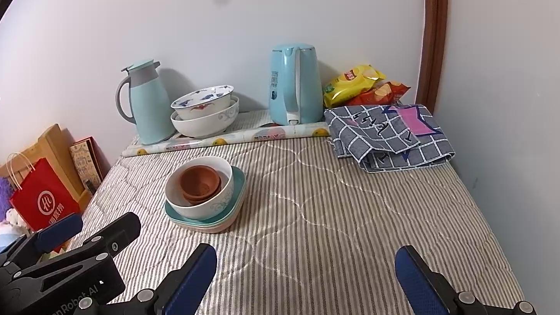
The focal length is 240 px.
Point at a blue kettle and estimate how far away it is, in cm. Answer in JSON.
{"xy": [296, 93], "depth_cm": 49.2}
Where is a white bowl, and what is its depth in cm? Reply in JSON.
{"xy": [210, 208], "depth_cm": 33.6}
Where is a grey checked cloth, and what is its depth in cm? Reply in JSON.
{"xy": [386, 138], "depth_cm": 50.2}
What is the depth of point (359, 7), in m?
0.537
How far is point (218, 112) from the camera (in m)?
0.526
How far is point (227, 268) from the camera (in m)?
0.322
